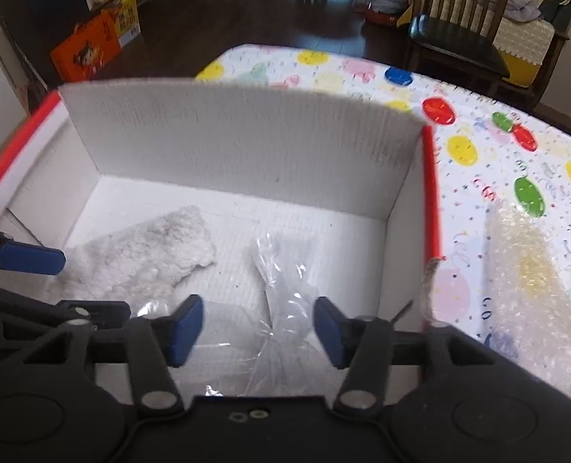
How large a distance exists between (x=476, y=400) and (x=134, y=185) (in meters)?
0.31

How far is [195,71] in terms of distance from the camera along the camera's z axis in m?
1.63

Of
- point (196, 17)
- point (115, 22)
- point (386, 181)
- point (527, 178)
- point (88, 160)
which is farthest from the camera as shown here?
point (196, 17)

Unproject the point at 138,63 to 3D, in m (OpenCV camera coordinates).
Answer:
(-0.876, -1.022, 1.723)

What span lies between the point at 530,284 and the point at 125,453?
0.32 metres

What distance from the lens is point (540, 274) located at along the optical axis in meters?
0.25

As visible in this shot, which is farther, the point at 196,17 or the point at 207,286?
the point at 196,17

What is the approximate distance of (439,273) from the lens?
0.825ft

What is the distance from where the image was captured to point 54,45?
54.42 inches

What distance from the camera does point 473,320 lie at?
0.23 meters

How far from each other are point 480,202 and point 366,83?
19.8 cm

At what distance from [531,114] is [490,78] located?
0.79 metres

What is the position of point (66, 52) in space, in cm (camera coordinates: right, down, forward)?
(-122.1, -102.4, 141.8)

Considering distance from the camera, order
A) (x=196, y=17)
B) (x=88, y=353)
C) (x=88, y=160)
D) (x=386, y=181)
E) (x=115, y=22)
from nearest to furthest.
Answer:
1. (x=88, y=353)
2. (x=386, y=181)
3. (x=88, y=160)
4. (x=115, y=22)
5. (x=196, y=17)

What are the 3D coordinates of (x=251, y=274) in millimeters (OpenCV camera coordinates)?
(-25, 32, 250)

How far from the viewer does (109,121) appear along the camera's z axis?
0.24 meters

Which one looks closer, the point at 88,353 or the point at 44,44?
the point at 88,353

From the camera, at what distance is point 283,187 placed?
0.888ft

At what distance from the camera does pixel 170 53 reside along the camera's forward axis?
1765mm

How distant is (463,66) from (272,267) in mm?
1261

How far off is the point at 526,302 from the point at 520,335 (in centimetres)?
3.1

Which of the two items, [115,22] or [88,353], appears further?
[115,22]

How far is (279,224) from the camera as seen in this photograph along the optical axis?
0.27m
